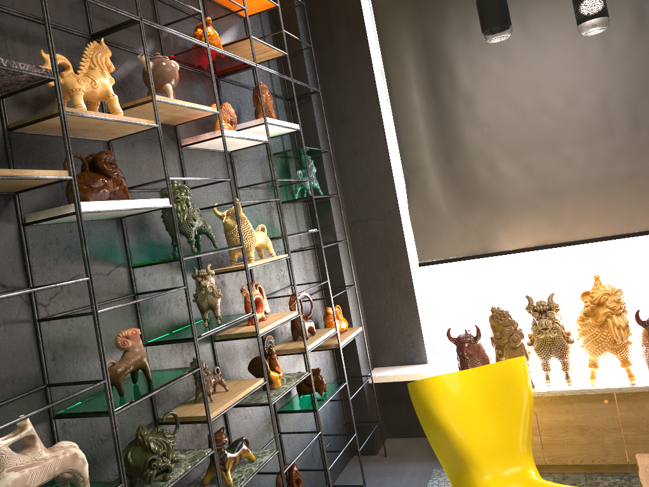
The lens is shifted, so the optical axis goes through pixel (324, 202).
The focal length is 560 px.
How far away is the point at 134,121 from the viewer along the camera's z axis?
2182 mm

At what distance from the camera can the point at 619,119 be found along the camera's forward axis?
3.76 m

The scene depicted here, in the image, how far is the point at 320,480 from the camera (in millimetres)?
3657

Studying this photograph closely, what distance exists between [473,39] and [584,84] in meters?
0.82

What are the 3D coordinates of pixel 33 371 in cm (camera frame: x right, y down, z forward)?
(-98, 57, 189)

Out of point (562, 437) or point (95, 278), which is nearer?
point (95, 278)

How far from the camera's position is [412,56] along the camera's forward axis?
4251 mm

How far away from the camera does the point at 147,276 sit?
249 centimetres

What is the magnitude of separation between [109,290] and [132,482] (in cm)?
72

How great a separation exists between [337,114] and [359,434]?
96.8 inches

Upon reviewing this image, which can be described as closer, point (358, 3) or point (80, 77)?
point (80, 77)

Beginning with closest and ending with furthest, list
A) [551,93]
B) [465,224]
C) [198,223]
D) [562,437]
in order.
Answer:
[198,223] < [562,437] < [551,93] < [465,224]

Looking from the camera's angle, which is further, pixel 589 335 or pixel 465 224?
pixel 465 224

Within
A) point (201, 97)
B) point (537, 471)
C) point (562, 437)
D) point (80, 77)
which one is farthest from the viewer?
point (562, 437)

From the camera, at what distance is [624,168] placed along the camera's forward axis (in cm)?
375

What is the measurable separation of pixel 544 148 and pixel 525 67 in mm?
585

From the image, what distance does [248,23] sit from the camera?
3.27 m

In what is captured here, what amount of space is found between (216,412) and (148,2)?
202 cm

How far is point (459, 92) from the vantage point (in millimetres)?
4104

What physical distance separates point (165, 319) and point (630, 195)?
307 cm

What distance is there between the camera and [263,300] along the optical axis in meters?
3.08

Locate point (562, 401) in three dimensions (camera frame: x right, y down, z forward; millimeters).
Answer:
(1432, 1192, 3374)

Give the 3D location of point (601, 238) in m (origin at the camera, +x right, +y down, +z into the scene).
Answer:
(1.88, 0.24, 3.82)
